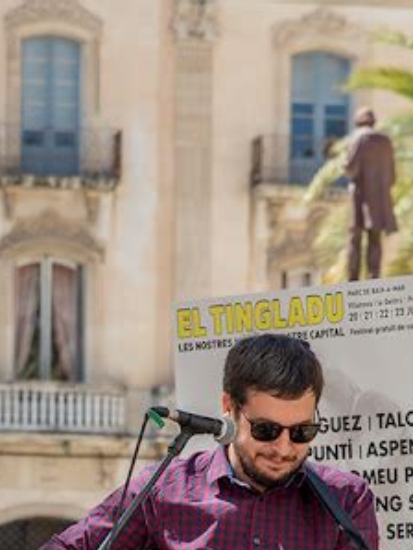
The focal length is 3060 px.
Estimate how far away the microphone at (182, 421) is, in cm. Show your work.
Opposite edges: (147, 416), (234, 431)
Physical span across the line of sight: about 19.2 cm
Apparent span = sqrt((234 - 147)^2 + (431 - 416)^2) = 88 px
Distance = focal length * physical span / apparent span = 3060 * 19.2 / 88 = 667.6 cm
